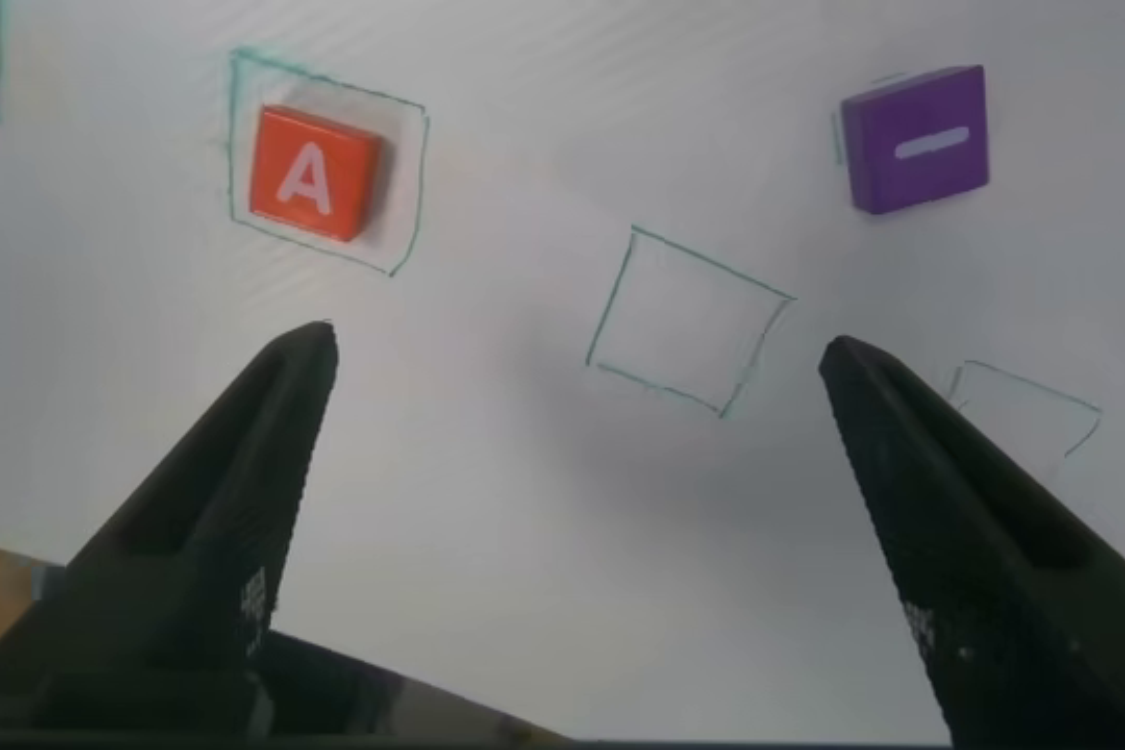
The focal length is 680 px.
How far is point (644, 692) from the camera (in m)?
0.27
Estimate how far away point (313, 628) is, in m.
0.27
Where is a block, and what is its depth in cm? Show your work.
Position in the image: (913, 123)
Edge pixels: (903, 80), (934, 198)
Apparent size = sqrt((934 - 903)^2 + (198 - 80)^2) = 122 px
Physical size ≈ 3.1 cm
Depth = focal length * physical size / apparent size = 680 * 3.1 / 122 = 17.3 cm
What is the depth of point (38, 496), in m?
0.25
